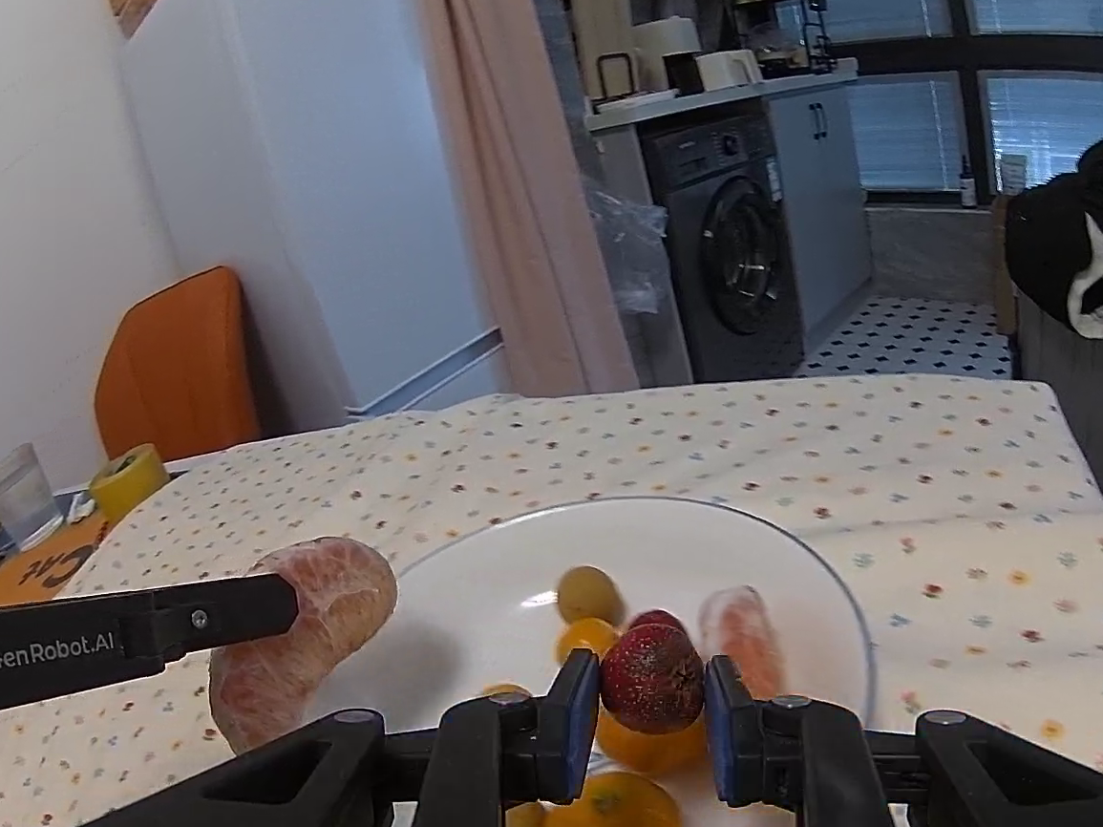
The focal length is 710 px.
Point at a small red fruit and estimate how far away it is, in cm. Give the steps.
Pixel: (654, 692)
Edge pixels: (652, 623), (652, 733)
Size in the image = 733 − 623 = 110 px
Actual size ≈ 2.2 cm
Depth = focal length × actual size / size in the image = 710 × 2.2 / 110 = 14.2 cm
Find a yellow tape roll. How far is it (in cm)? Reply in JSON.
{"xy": [135, 477], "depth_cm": 52.0}
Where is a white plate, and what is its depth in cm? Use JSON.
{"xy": [474, 619], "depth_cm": 29.4}
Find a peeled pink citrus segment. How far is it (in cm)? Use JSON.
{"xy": [262, 688], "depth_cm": 18.6}
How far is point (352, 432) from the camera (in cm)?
56.5
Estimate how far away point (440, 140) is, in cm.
107.3
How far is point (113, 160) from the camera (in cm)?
99.5
